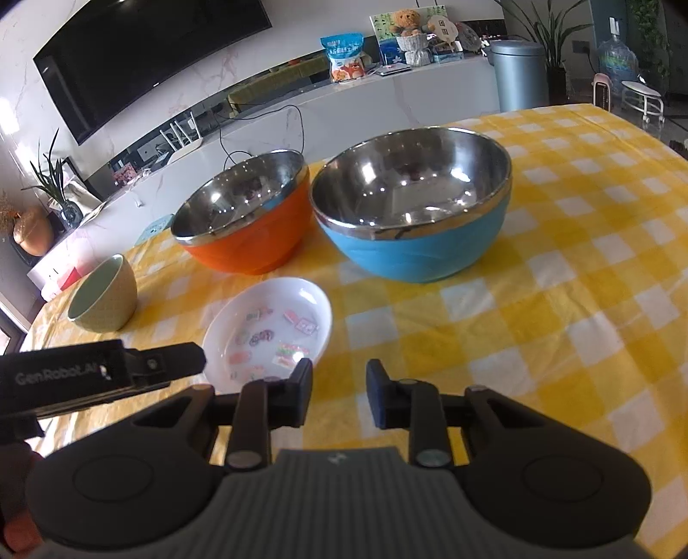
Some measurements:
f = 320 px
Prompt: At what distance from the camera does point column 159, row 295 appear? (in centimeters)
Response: 31.8 centimeters.

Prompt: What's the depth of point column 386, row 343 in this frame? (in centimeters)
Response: 19.3 centimeters.

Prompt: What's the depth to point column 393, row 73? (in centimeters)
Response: 118.1 centimeters.

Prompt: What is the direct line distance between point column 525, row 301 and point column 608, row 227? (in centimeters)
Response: 11.5 centimeters.

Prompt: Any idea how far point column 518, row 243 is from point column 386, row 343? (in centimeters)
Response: 12.4 centimeters.

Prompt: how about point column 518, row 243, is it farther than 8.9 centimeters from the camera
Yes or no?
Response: Yes.

